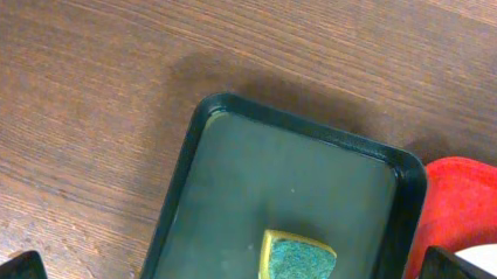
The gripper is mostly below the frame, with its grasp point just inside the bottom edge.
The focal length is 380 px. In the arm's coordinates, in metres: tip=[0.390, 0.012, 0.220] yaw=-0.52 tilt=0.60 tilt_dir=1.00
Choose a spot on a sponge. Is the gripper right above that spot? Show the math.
Sponge: pixel (298, 259)
Going straight down, the gripper lands at: (225, 214)
Gap right in the image ≈ 0.057 m
Gap up in the image ≈ -0.032 m
Image right, in the arm's axes = (cos(yaw), sin(yaw)) = (cos(-0.52), sin(-0.52)) = (0.868, -0.497)
Image up, in the arm's axes = (-sin(yaw), cos(yaw)) = (0.497, 0.868)
Move = gap right × image right + gap up × image up = 0.057 × (0.868, -0.497) + (-0.032) × (0.497, 0.868) = (0.034, -0.056) m
Goal = tip + move = (0.390, 0.012) + (0.034, -0.056) = (0.424, -0.044) m
Length of the move = √(0.034² + (-0.056)²) = 0.066 m
Lined up (within 0.02 m)? 0.066 ≥ 0.02, so no
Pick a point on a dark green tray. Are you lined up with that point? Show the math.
Dark green tray: pixel (277, 172)
Going straight down, the gripper lands at: (225, 214)
Gap right in the image ≈ 0.044 m
Gap up in the image ≈ 0.037 m
Image right, in the arm's axes = (cos(yaw), sin(yaw)) = (cos(-0.52), sin(-0.52)) = (0.868, -0.497)
Image up, in the arm's axes = (-sin(yaw), cos(yaw)) = (0.497, 0.868)
Move = gap right × image right + gap up × image up = 0.044 × (0.868, -0.497) + 0.037 × (0.497, 0.868) = (0.057, 0.010) m
Goal = tip + move = (0.390, 0.012) + (0.057, 0.010) = (0.447, 0.022) m
Length of the move = √(0.057² + 0.010²) = 0.058 m
Lined up (within 0.02 m)? 0.058 ≥ 0.02, so no
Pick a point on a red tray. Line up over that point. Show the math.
Red tray: pixel (490, 206)
Going straight down, the gripper lands at: (225, 214)
Gap right in the image ≈ 0.232 m
Gap up in the image ≈ 0.009 m
Image right, in the arm's axes = (cos(yaw), sin(yaw)) = (cos(-0.52), sin(-0.52)) = (0.868, -0.497)
Image up, in the arm's axes = (-sin(yaw), cos(yaw)) = (0.497, 0.868)
Move = gap right × image right + gap up × image up = 0.232 × (0.868, -0.497) + 0.009 × (0.497, 0.868) = (0.206, -0.107) m
Goal = tip + move = (0.390, 0.012) + (0.206, -0.107) = (0.596, -0.095) m
Length of the move = √(0.206² + (-0.107)²) = 0.232 m
Lined up already (within 0.02 m)? 0.232 ≥ 0.02, so no
